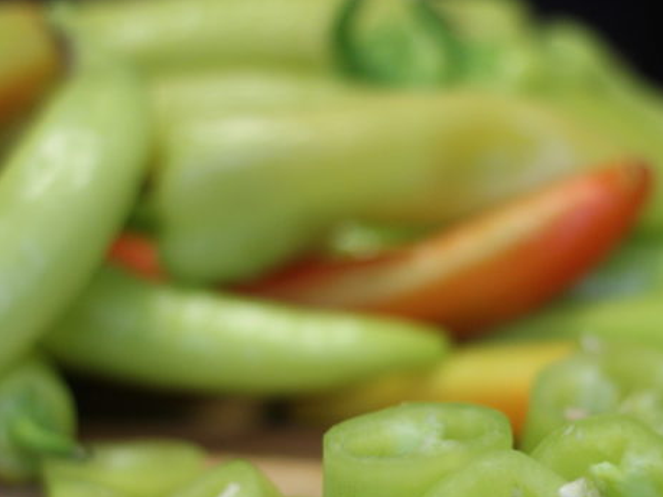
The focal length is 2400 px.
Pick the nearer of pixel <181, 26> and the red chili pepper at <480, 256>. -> red chili pepper at <480, 256>
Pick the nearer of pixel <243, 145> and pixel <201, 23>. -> pixel <243, 145>
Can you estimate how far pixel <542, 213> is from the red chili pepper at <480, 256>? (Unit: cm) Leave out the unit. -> 1.8
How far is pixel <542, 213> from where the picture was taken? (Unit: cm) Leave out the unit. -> 57.0
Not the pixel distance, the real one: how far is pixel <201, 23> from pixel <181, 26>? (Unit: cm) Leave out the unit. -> 0.6
